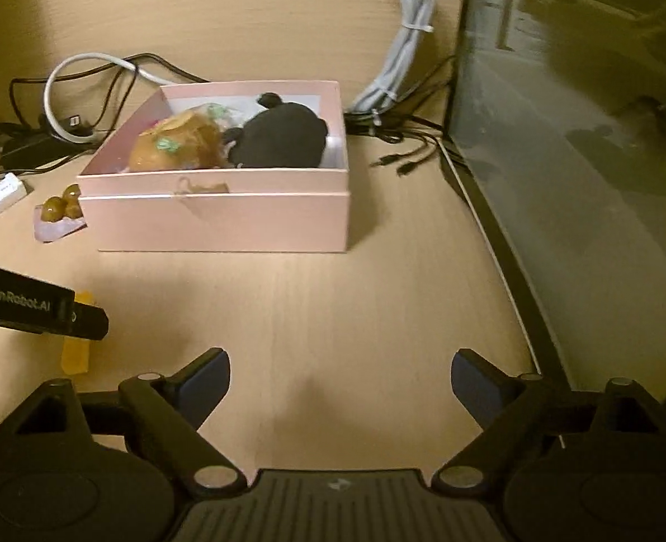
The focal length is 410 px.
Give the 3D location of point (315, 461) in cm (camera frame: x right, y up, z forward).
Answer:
(-0.9, -9.1, 18.8)

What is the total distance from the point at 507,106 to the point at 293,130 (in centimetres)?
16.8

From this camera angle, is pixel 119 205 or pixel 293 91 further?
pixel 293 91

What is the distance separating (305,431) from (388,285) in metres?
0.119

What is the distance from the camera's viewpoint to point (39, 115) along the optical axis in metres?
0.410

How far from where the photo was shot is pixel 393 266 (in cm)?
29.6

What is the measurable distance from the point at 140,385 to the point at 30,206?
37.9cm

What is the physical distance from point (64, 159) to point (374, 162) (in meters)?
0.351

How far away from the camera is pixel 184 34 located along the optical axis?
1.273 feet

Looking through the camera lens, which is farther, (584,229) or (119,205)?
(119,205)

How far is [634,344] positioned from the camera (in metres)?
0.139

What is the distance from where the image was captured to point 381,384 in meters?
0.223

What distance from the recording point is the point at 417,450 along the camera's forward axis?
19.4 cm

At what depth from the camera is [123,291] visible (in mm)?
266

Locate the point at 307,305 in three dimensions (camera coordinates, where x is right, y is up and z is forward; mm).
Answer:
(-16, -22, 265)

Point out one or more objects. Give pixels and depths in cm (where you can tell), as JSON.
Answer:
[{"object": "brick", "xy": [73, 354], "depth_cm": 21.3}, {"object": "dark glass-sided case", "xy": [613, 129]}, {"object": "pink box", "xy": [221, 219], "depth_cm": 28.0}]

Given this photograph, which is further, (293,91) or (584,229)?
(293,91)

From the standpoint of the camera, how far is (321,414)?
209 mm
